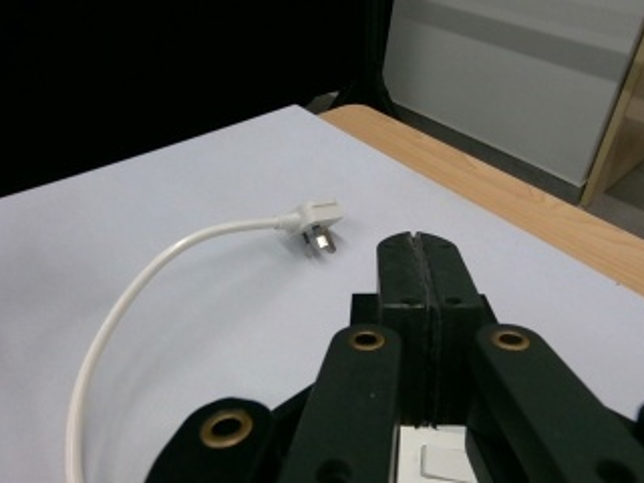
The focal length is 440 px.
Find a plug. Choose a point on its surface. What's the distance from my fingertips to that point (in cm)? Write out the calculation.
Where the fingertips would meet: pixel (410, 266), depth ≈ 11.2 cm
Plug: pixel (314, 216), depth ≈ 31.1 cm
Ahead = object depth - fingertip depth = 31.1 - 11.2 = 19.9 cm
Right of the fingertips ≈ -5.2 cm
Down from the fingertips ≈ -2.4 cm
Straight-line distance = sqrt(ahead^2 + right^2 + down^2) = sqrt(19.9^2 + (-5.2)^2 + (-2.4)^2) = 20.7 cm
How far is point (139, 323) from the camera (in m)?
0.278
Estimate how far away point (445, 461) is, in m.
0.192
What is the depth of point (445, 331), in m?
0.075
